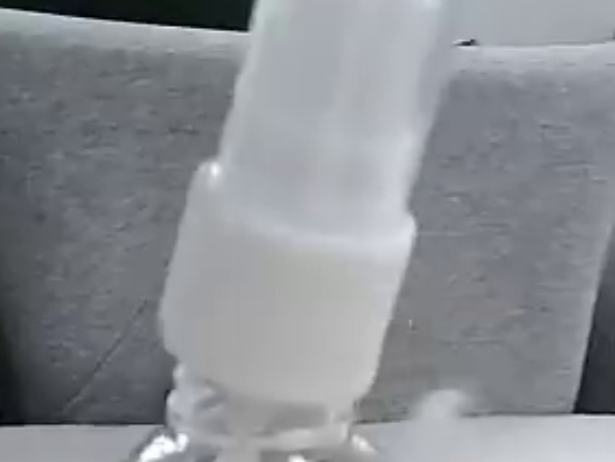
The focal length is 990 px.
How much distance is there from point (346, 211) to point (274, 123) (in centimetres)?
1.0

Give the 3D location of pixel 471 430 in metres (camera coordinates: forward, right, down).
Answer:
(0.578, 0.095, 0.116)

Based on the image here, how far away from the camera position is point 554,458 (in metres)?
0.56

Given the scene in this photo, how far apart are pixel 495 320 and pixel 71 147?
0.27m

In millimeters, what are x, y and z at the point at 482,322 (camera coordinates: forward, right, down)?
(599, 103, 55)

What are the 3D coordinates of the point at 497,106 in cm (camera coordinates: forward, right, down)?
(55.7, 10.1, -6.6)

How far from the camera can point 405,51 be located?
3.48 inches

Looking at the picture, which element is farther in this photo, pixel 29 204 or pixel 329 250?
pixel 29 204

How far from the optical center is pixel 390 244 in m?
0.10

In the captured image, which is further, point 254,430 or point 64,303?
point 64,303

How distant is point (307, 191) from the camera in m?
0.09

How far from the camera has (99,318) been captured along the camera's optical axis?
1.839 ft

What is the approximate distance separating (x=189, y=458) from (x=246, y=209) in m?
0.03

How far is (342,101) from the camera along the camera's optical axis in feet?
0.29

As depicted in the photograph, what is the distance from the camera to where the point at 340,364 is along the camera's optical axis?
0.326 ft

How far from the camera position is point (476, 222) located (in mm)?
581

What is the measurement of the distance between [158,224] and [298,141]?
471 mm

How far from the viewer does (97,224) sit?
0.54 metres
